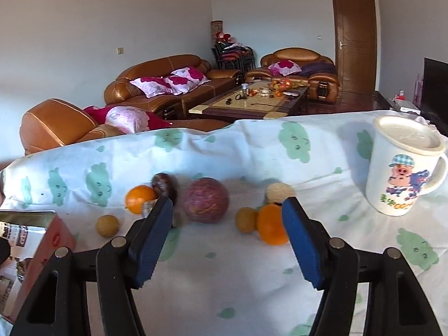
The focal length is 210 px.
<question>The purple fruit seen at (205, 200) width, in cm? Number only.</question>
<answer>4.6</answer>
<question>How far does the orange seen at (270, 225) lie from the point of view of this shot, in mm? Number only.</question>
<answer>178</answer>
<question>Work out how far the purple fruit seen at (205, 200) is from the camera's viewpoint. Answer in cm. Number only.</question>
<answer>19.7</answer>
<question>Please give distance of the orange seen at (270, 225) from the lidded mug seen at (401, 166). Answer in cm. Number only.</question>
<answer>14.6</answer>
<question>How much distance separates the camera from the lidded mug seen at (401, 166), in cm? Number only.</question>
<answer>15.4</answer>
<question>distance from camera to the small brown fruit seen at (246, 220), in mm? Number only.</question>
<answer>197</answer>
